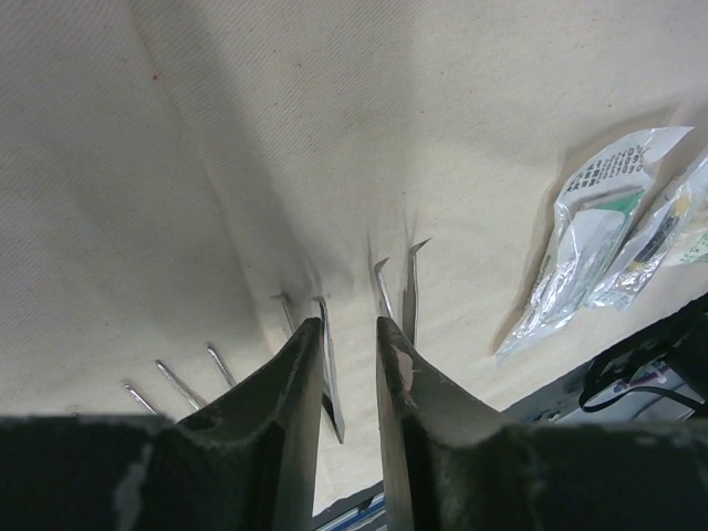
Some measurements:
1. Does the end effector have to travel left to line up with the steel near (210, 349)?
yep
